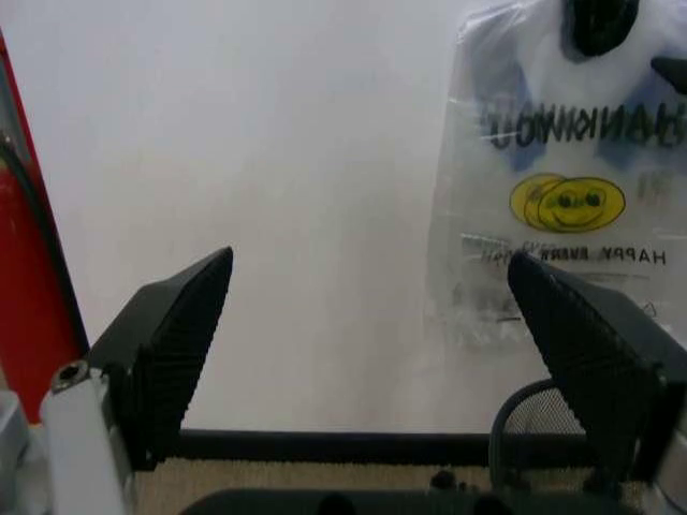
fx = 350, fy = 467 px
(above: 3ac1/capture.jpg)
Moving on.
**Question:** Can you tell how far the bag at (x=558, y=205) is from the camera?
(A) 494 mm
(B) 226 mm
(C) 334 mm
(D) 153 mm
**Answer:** A

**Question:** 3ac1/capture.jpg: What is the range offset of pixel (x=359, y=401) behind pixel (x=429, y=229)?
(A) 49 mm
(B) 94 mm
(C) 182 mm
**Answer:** B

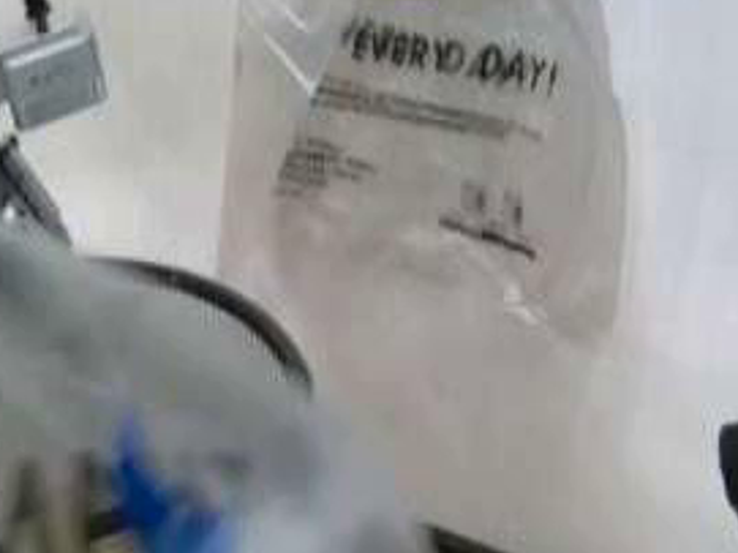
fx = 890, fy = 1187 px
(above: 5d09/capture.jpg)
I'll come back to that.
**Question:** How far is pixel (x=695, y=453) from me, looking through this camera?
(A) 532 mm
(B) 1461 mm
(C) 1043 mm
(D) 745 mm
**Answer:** A

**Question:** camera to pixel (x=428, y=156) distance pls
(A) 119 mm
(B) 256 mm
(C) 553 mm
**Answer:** C

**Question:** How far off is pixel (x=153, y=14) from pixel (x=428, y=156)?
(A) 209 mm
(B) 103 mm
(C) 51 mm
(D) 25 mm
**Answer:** A

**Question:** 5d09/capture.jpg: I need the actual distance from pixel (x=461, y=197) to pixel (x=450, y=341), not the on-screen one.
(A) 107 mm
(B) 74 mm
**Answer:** B

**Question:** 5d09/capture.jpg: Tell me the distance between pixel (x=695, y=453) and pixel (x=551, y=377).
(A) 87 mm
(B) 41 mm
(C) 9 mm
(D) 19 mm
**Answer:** A

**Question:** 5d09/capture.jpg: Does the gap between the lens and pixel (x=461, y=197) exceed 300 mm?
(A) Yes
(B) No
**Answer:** A

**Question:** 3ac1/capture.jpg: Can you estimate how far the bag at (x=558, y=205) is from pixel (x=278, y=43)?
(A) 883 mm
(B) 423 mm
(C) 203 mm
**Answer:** B

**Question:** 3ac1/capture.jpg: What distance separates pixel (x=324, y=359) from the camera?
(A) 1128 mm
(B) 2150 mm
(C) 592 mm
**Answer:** C

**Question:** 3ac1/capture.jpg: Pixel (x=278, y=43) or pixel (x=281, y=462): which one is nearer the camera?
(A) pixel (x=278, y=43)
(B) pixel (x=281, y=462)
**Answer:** A

